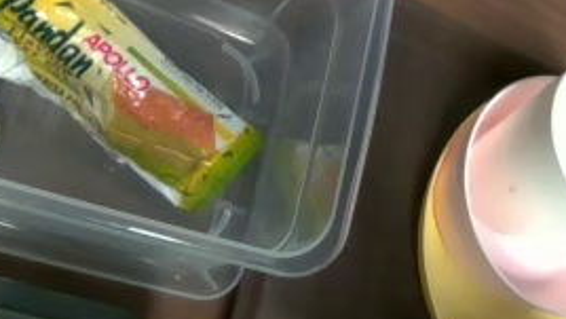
Tell which is farther away: the point at (503,30) or the point at (459,227).
=> The point at (503,30).
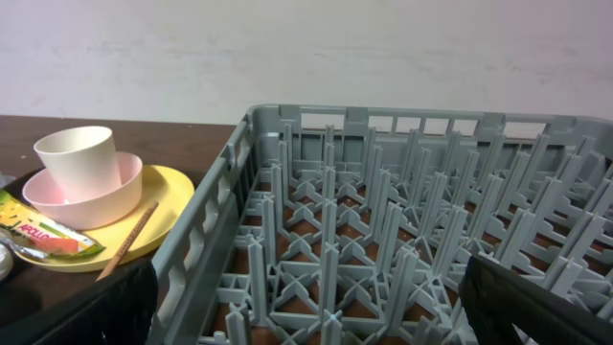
Tell which is farther away: the point at (447,55) or the point at (364,212).
=> The point at (447,55).
